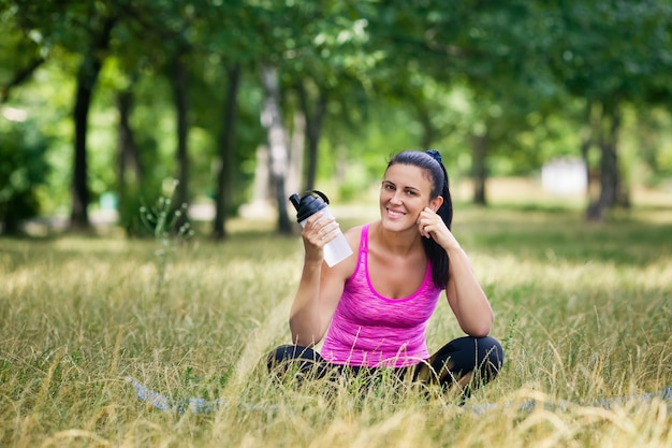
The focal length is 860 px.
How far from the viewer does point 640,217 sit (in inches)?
964

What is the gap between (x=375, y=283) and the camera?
398cm

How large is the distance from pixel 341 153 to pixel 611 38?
3457 centimetres

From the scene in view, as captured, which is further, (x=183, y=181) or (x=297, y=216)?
(x=183, y=181)

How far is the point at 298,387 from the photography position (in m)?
3.87

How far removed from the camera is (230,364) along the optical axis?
4.20 meters

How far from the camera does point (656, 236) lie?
15.9m

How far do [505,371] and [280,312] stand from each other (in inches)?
77.0

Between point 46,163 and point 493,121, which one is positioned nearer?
point 46,163

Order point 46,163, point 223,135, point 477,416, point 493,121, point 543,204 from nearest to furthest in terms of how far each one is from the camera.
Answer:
point 477,416 < point 223,135 < point 46,163 < point 493,121 < point 543,204

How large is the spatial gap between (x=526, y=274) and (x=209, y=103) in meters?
17.0

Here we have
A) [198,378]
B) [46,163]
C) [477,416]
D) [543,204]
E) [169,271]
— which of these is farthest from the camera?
[543,204]

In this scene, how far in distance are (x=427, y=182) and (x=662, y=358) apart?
1702 mm

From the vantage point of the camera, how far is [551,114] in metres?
28.4

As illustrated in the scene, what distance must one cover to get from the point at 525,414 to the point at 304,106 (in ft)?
51.1

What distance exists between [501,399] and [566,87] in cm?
1204

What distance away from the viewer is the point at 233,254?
34.1 feet

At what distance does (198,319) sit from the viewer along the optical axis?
5.43 m

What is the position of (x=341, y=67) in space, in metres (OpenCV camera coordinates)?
(0.08, -2.02, 11.06)

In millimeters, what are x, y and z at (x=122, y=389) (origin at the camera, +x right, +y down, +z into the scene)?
(-906, 703, 3646)

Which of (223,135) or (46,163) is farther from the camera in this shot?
(46,163)

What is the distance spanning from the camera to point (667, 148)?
2309 inches

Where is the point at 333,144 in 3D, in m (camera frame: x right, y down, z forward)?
(-0.11, -3.25, 35.06)
